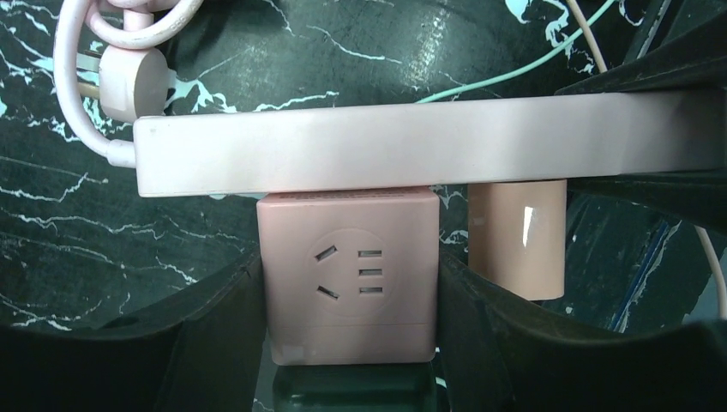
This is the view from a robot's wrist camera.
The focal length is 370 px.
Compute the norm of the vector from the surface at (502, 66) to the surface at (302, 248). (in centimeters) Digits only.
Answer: 16.9
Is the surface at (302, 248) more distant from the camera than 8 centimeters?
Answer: Yes
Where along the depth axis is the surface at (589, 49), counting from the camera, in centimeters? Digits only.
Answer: 21.9
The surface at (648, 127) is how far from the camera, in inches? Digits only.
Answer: 4.7
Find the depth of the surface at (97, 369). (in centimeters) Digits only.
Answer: 4.9
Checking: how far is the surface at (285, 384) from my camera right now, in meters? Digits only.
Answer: 0.122
